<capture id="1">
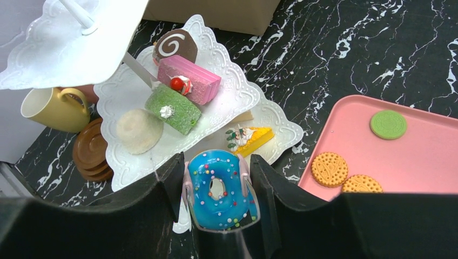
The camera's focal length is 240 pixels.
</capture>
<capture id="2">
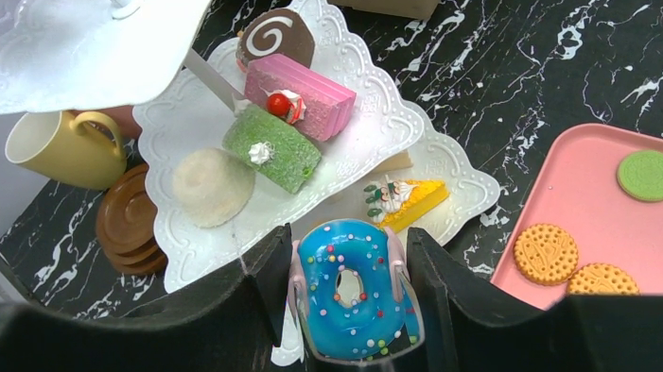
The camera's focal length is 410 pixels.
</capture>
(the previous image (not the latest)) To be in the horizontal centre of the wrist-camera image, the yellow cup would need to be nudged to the right.
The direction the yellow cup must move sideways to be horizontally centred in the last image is right.
